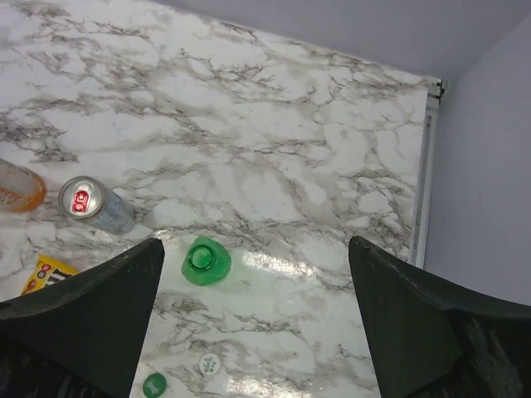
Query: If you had to point to where the yellow candy packet at (51, 271) isn't, would you point left or right of centre?
Result: Right.
Query: Sweeping upward from the bottom border of the picture, would the orange bottle at (22, 190) be reached after the green bottle at (207, 261)?
Result: Yes.
Query: To push the orange bottle at (22, 190) away from the gripper, which side of it should your hand go on, left or right, as seen from the camera?
Result: Right.
Query: Claim one: the yellow candy packet at (51, 271) sits left of the green bottle at (207, 261). Claim two: the yellow candy packet at (51, 271) sits right of the green bottle at (207, 261). Which claim is false, the second claim or the first claim?
Result: The second claim.
Query: A horizontal scan of the image sees the orange bottle at (22, 190) before the green bottle at (207, 261). At which edge, left or right, does the scan finish?
Result: Right.
